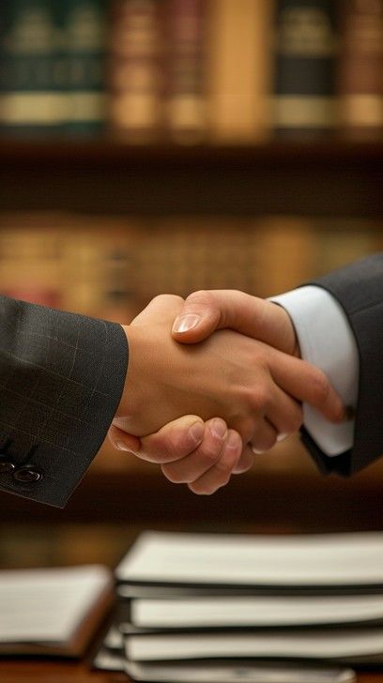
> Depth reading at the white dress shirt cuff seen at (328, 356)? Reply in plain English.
Somewhere near 0.810 meters.
